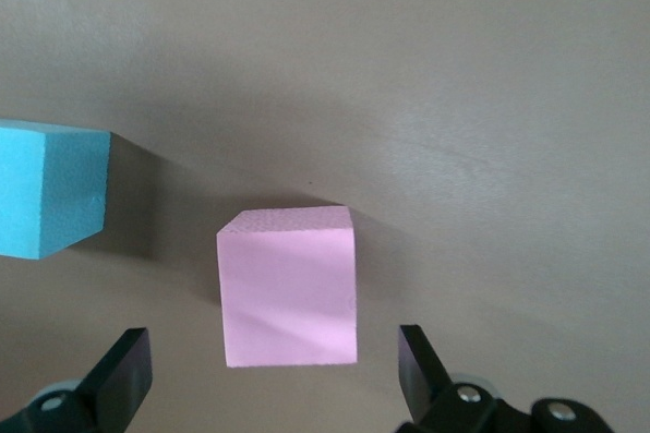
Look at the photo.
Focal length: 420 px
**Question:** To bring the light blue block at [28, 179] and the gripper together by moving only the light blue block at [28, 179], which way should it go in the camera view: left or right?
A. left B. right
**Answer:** B.

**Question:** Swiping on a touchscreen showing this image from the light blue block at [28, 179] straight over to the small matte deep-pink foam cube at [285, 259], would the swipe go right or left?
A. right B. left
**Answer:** A.

